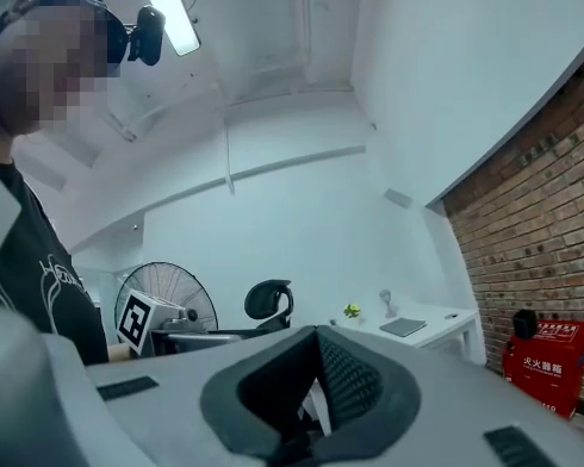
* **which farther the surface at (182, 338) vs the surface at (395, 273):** The surface at (395, 273).
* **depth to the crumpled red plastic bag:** Not in this picture.
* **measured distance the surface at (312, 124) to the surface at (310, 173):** 52 cm.
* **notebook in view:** Yes.
